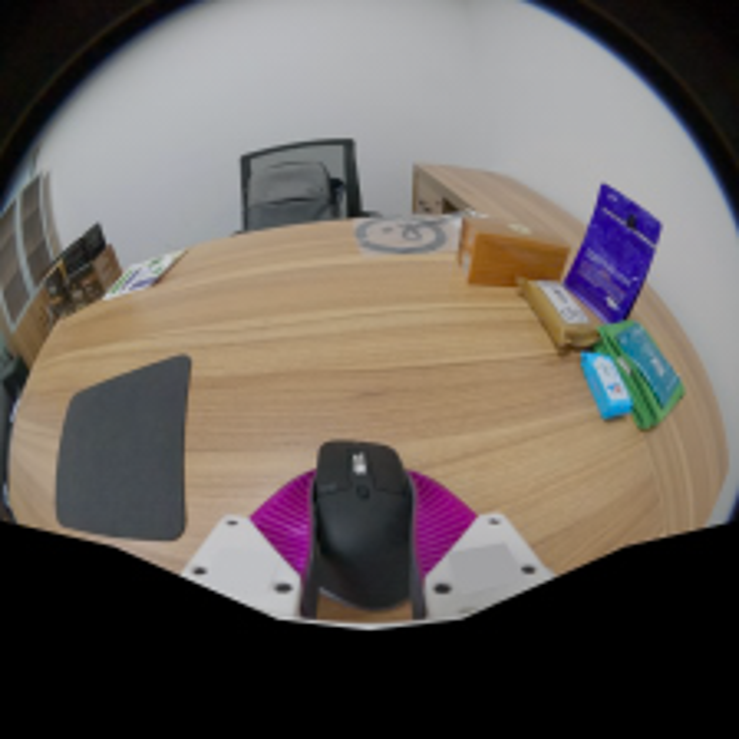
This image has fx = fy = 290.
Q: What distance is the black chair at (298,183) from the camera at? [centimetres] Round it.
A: 76
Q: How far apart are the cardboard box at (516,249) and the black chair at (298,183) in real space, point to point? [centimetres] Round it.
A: 75
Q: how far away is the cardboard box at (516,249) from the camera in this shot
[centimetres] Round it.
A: 32
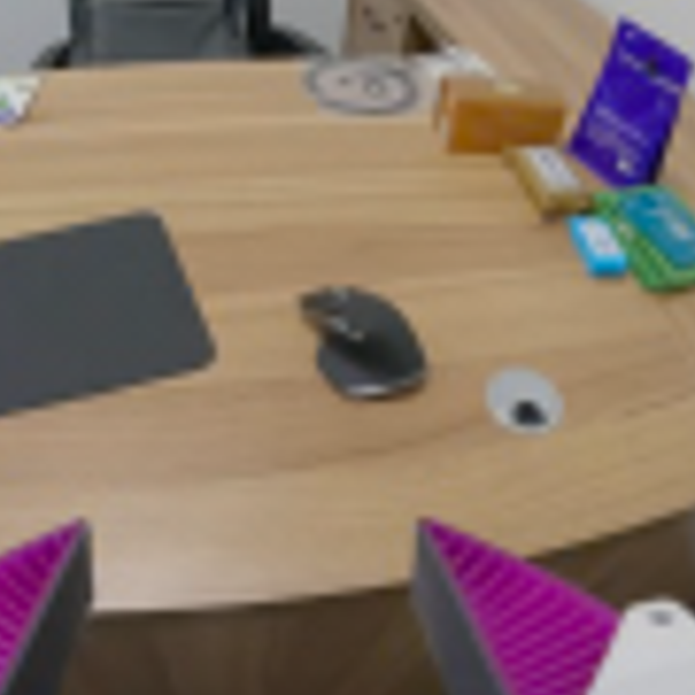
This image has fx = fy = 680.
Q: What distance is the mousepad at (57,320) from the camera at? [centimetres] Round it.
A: 54
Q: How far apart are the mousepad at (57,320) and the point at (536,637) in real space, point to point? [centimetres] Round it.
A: 51
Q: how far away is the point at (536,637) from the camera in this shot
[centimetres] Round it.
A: 11
